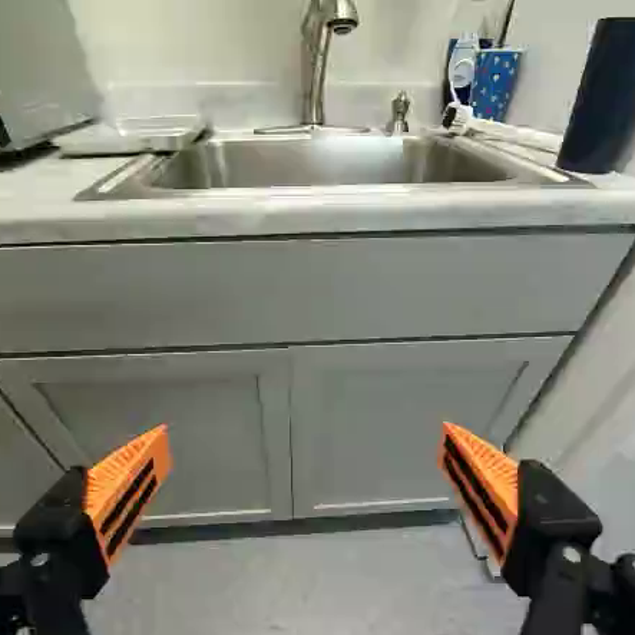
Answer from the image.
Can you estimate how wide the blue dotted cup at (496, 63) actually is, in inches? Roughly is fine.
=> 3 inches
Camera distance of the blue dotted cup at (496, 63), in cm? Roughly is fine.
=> 65 centimetres
